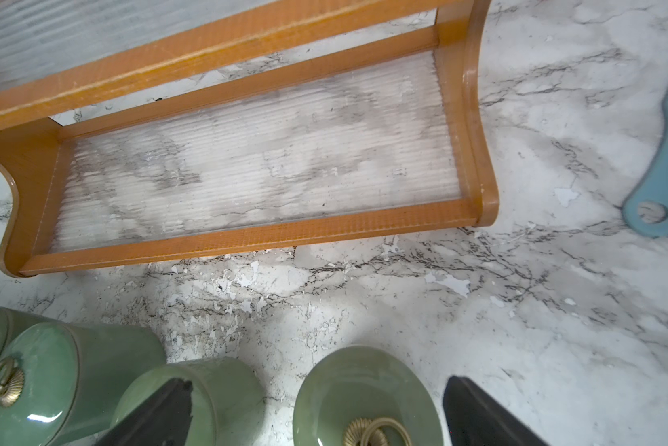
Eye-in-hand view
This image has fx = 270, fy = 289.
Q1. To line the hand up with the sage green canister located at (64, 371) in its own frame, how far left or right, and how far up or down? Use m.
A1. left 0.154 m and down 0.055 m

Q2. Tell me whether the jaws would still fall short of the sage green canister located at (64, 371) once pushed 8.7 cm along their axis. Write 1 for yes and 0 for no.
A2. 0

